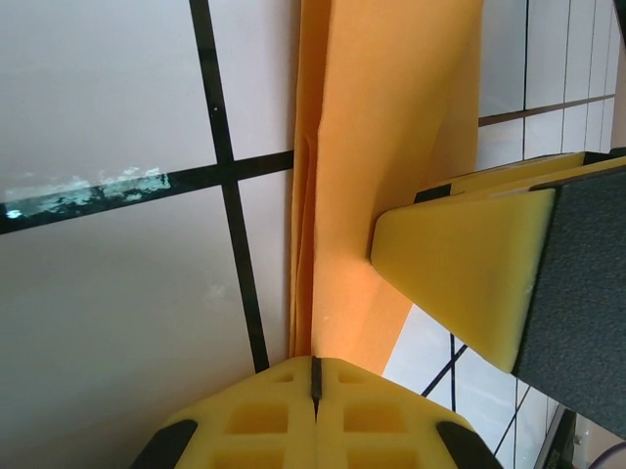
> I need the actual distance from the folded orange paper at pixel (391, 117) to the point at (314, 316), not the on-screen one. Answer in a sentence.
As the crow flies, the folded orange paper at pixel (391, 117) to the point at (314, 316) is 5.4 cm.
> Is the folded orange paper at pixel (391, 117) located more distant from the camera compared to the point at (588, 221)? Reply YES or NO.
YES.
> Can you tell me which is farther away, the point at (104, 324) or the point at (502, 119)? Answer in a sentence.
Comparing the point at (104, 324) with the point at (502, 119), the object at greater depth is the point at (502, 119).
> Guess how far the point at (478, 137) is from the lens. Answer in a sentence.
The distance from the camera to the point at (478, 137) is 16.8 cm.
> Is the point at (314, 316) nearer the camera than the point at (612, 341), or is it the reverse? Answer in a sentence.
The point at (314, 316) and the point at (612, 341) differ in depth, and the closer of them is the point at (612, 341).
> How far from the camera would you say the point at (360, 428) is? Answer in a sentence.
The camera sees the point at (360, 428) at a depth of 7.3 cm.
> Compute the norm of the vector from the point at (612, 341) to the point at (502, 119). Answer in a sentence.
The point at (612, 341) and the point at (502, 119) are 14.8 cm apart.
